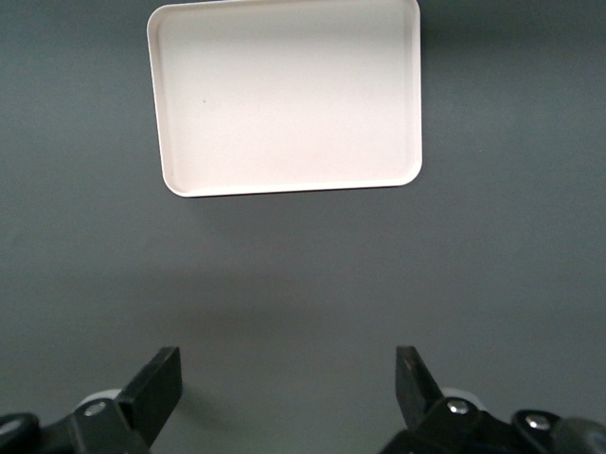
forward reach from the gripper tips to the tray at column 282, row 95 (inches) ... 15
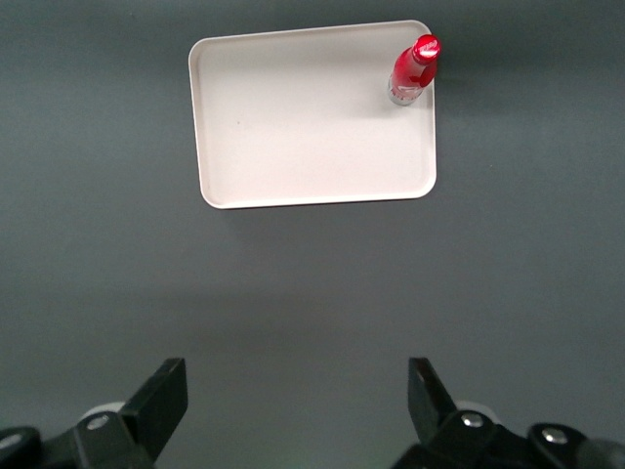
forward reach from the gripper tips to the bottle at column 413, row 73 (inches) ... 13
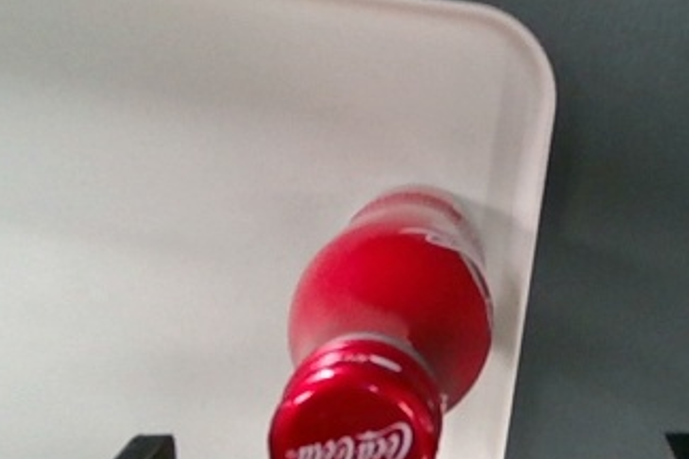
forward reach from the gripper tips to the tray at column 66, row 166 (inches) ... 6
